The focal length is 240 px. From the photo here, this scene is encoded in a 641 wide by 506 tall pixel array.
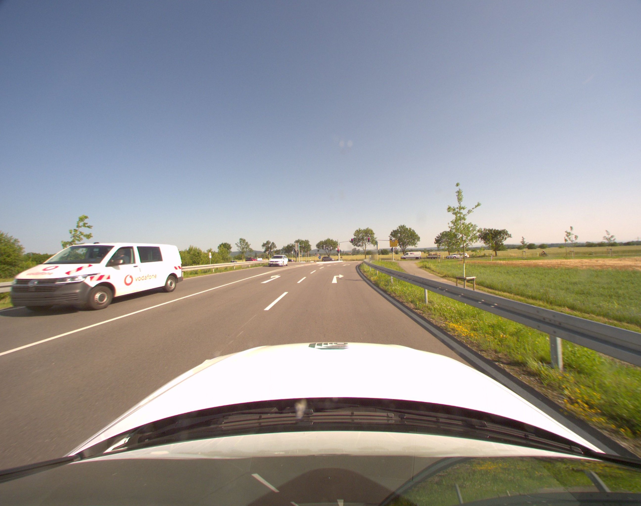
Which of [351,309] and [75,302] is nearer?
[351,309]

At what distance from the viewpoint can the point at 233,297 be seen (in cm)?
847

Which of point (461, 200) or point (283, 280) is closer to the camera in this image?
point (461, 200)

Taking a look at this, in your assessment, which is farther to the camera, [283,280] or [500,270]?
[500,270]

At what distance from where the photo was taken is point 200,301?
7839 mm

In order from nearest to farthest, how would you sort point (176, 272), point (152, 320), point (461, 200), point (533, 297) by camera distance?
point (152, 320)
point (176, 272)
point (461, 200)
point (533, 297)

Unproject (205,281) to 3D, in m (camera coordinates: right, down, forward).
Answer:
(-6.72, 1.68, 13.47)

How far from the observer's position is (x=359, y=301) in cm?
741

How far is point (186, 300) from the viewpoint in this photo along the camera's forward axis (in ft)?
26.4

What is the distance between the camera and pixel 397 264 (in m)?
48.3

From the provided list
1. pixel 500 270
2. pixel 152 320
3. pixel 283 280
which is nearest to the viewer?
pixel 152 320

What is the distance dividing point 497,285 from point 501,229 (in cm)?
6930

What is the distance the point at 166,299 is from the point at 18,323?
3.11 m

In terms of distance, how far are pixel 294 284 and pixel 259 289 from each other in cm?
189

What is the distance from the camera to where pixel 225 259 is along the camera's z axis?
62618mm

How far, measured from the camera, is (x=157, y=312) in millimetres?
6443

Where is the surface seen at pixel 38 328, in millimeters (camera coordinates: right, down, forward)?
(-6102, 1623, 5118)

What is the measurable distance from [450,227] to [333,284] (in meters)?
6.00

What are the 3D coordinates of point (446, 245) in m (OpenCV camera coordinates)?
(5.63, -0.29, 11.12)

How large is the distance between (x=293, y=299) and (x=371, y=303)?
2529 millimetres

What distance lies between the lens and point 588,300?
553 inches

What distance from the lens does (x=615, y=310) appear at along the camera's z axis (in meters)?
11.6

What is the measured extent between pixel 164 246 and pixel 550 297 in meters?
21.8
